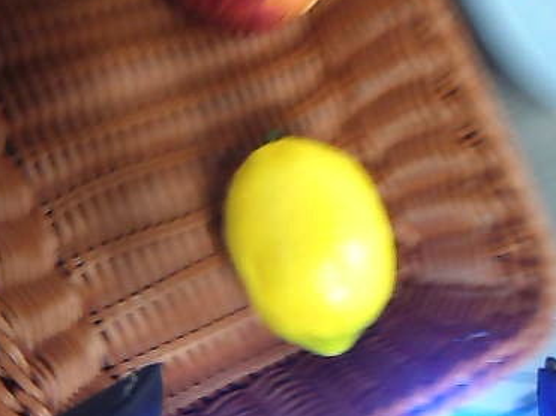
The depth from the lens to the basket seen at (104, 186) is 26.3 centimeters.
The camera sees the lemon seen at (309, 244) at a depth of 22.6 centimeters.
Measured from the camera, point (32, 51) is 26.5 centimeters away.
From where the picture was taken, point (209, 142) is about 27.8 centimeters away.
